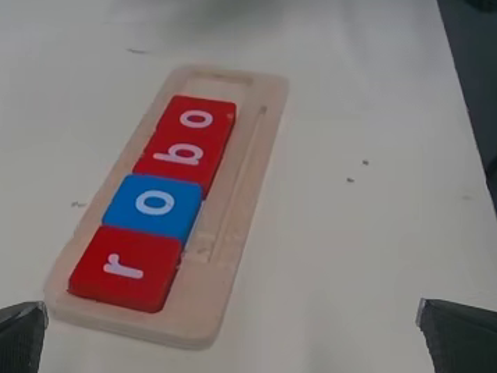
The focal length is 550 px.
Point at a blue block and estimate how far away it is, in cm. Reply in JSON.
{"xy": [156, 205], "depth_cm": 21.3}
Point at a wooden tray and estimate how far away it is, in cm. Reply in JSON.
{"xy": [187, 323], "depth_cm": 18.6}
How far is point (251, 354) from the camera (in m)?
0.182
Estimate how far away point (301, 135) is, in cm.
26.8
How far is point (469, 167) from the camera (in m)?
0.253
